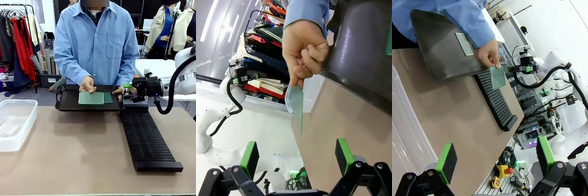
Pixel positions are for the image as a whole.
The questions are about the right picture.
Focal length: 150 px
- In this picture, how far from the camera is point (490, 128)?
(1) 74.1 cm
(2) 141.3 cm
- 1
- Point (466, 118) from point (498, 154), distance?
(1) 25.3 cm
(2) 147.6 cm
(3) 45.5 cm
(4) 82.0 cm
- 1
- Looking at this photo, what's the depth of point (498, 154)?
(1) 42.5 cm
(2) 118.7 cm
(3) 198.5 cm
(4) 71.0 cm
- 4
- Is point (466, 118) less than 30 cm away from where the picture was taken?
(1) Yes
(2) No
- 2
